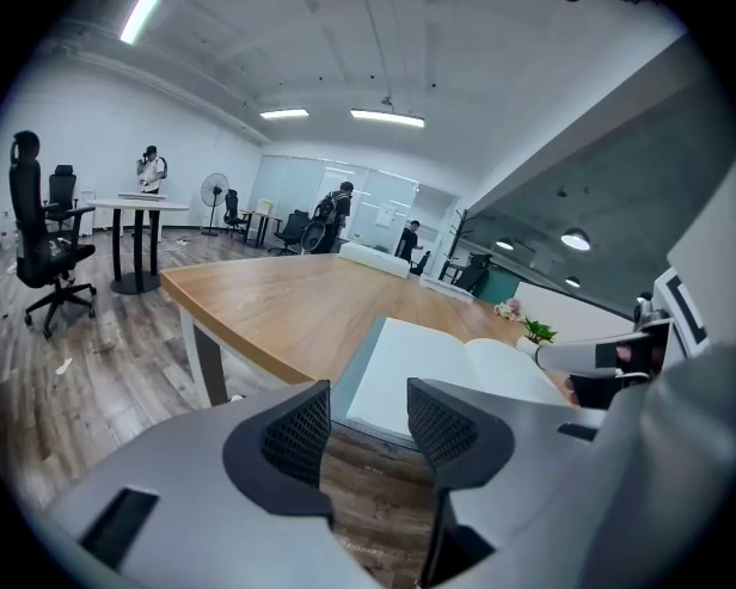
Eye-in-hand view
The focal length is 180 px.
[INFO] viewer distance to the spot at pixel column 435, row 200 (m): 3.60
[INFO] viewer distance to the spot at pixel column 320, row 295 (m): 0.31
[INFO] the spot at pixel column 347, row 140 to the spot at pixel column 490, row 283 dist (m): 4.13
[INFO] the spot at pixel column 490, row 283 z distance from camera (m): 1.34
